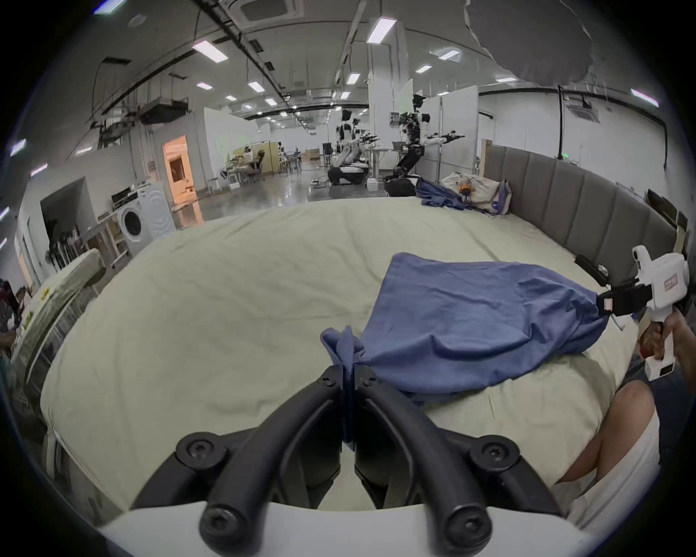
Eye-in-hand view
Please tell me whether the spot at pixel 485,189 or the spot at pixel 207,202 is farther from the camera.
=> the spot at pixel 207,202
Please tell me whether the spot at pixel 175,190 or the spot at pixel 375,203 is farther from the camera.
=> the spot at pixel 175,190
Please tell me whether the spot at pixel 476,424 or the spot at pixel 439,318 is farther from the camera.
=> the spot at pixel 439,318
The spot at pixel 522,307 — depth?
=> around 11.9 inches
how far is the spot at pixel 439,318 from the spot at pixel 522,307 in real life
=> around 7.4 inches
